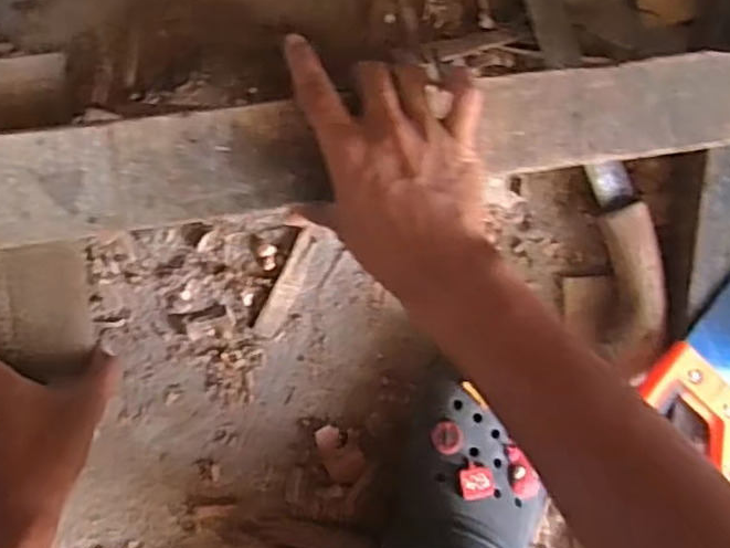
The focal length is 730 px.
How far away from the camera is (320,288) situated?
1.825 ft

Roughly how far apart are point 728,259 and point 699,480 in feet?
0.913

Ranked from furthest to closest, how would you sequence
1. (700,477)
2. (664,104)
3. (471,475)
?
(471,475), (664,104), (700,477)

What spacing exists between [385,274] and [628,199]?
0.253 metres

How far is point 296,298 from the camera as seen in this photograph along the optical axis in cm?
55.3

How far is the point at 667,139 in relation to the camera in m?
0.471

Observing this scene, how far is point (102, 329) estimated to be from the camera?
1.751 ft

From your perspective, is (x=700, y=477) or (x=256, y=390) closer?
(x=700, y=477)

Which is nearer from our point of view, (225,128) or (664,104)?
(225,128)

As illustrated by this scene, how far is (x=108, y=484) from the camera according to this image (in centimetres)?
55.9

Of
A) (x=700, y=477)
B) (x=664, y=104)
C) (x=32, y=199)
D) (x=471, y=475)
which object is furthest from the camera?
(x=471, y=475)

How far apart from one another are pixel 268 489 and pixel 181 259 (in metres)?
0.184

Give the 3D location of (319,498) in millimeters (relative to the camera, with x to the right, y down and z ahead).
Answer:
(-34, 163, 570)

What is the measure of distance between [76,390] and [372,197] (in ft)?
0.700

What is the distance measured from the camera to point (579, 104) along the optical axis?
0.456 m

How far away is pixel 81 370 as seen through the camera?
475 mm

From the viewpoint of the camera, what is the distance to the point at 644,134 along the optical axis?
1.524 ft

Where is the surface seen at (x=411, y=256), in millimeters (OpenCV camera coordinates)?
(24, -10, 379)

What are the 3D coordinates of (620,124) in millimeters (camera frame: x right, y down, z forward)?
(163, -97, 463)

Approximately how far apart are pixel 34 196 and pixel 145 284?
0.153 meters

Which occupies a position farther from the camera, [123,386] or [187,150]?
[123,386]

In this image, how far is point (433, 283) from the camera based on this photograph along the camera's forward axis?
37.7 centimetres
